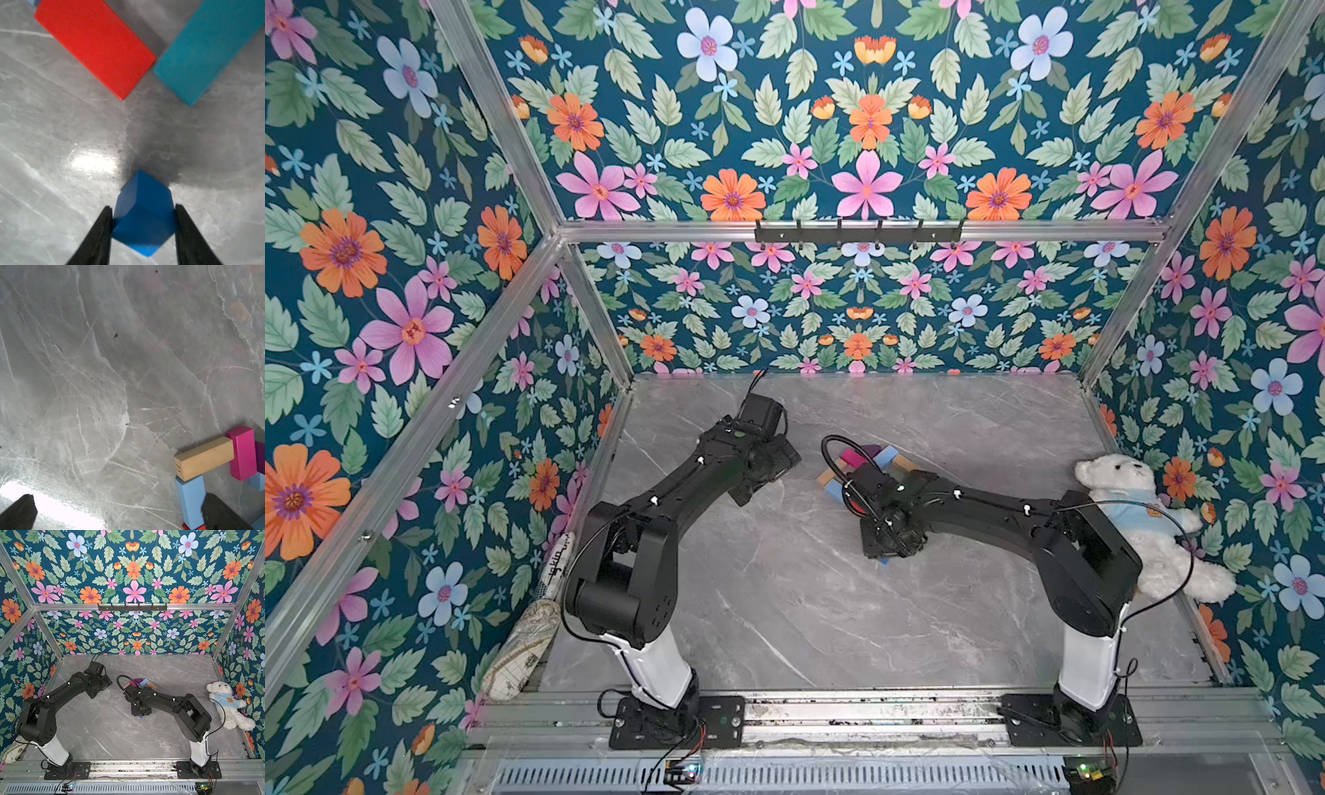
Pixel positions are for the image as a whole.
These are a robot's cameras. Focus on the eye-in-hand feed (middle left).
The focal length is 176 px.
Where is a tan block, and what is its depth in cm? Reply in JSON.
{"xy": [204, 460], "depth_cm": 20.5}
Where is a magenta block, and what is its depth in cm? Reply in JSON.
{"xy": [242, 453], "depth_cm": 22.3}
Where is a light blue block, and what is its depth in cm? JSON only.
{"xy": [190, 502], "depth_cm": 20.6}
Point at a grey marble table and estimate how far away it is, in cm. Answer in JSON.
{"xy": [69, 354], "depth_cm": 16.1}
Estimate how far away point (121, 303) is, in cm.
17.0
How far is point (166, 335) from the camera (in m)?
0.189
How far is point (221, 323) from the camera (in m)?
0.208
